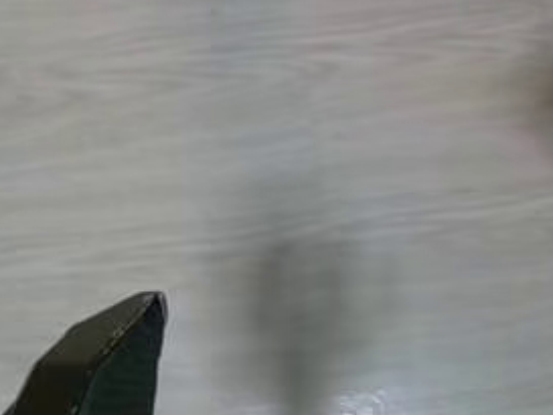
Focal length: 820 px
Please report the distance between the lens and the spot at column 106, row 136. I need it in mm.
Close to 757 mm.
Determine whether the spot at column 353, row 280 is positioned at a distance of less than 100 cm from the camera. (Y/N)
Y
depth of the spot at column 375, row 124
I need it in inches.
It's roughly 29.3 in from the lens.
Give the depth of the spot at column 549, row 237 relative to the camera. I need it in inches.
Roughly 27.9 in from the viewpoint.
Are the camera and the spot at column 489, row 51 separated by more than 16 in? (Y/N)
Y
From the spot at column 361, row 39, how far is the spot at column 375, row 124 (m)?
0.090 m or so.
